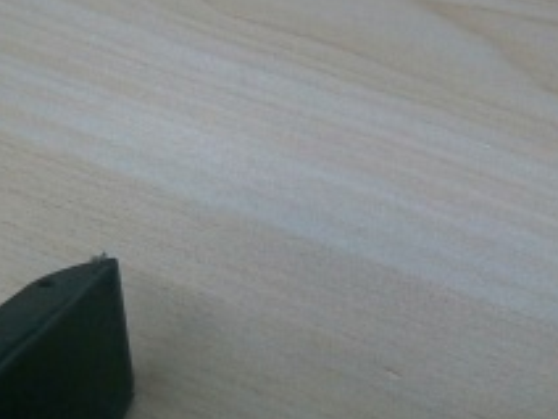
Prompt: I want to know how far pixel <425, 77> is from pixel <164, 212>. I need it in cm.
Response: 6.3 cm.

Prompt: How far into the scene is pixel <425, 77>, counting from the camera, in cm?
Response: 12.6 cm.

Prompt: So is pixel <280, 159> further from the camera than 9.4 cm, would you say?
Response: Yes.

Prompt: Pixel <546, 143> — depth, in cm?
Response: 11.4 cm.

